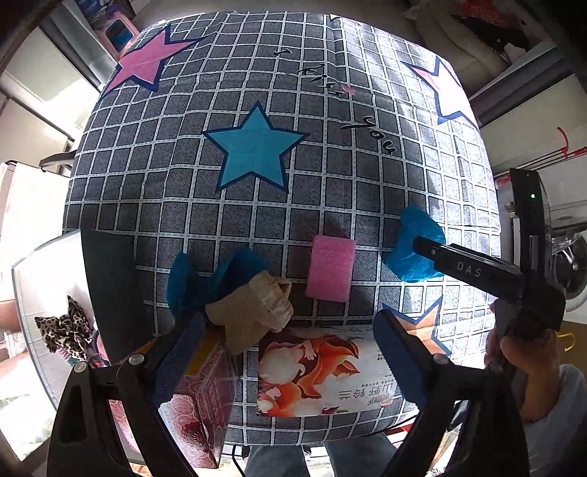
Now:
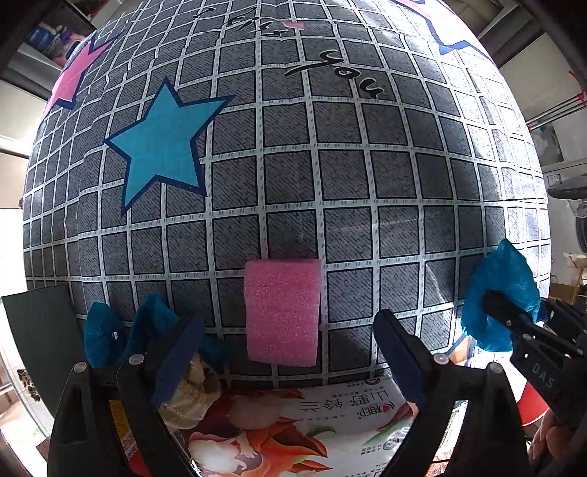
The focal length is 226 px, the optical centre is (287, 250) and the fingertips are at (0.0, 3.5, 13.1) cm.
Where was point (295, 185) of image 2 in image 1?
[342, 198]
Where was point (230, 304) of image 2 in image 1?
[293, 262]
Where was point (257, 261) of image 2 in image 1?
[321, 237]
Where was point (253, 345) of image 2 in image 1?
[311, 285]
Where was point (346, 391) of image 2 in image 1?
[360, 326]
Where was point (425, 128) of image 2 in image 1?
[416, 176]
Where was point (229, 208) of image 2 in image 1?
[302, 204]
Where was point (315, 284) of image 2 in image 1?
[351, 255]
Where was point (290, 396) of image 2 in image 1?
[325, 327]
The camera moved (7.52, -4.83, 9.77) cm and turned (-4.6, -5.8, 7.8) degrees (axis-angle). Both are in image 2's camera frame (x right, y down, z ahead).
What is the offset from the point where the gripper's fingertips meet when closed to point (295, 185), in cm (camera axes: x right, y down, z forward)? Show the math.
Match in image 1: (342, 198)
Lens distortion: small
Without the rotation = (342, 198) rotated by (4.6, 5.8, -7.8) degrees = (359, 168)
Shift in x = 359 - 295 = 64 px
Pixels from centre = 359 - 287 = 72 px
Depth = (focal length * move right - pixels from centre * move ahead) / shift = (226 * 7.52 - 72 * 9.77) / 64 = (1699.52 - 703.44) / 64 = 996.08 / 64 = 15.6 cm
Right of the camera = (x - centre x) * depth / focal length = (295 - 287) * 15.6 / 226 = 0.6 cm
Down from the camera = (y - centre y) * depth / focal length = (185 - 250) * 15.6 / 226 = -4.5 cm
From the fingertips = (right, down, depth) - fingertips = (0.6, -4.5, 15.6) - (0.0, 3.5, 13.1) = (0.6, -8.0, 2.5) cm
Would closing now pinch that exact spot? no
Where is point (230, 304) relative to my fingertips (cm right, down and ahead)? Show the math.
Match in image 1: (293, 262)
Lens distortion: small
Without the rotation = (293, 262) rotated by (4.6, 5.8, -7.8) degrees = (316, 241)
Shift in x = 316 - 230 = 86 px
Pixels from centre = 316 - 287 = 29 px
Depth = (focal length * move right - pixels from centre * move ahead) / shift = (226 * 7.52 - 29 * 9.77) / 86 = (1699.52 - 283.33) / 86 = 1416.19 / 86 = 16.5 cm
Right of the camera ~ -4.4 cm
Down from the camera ~ 4.1 cm
From the fingertips = (right, down, depth) - fingertips = (-4.4, 4.1, 16.5) - (0.0, 3.5, 13.1) = (-4.4, 0.6, 3.4) cm
Would closing now pinch that exact spot? no
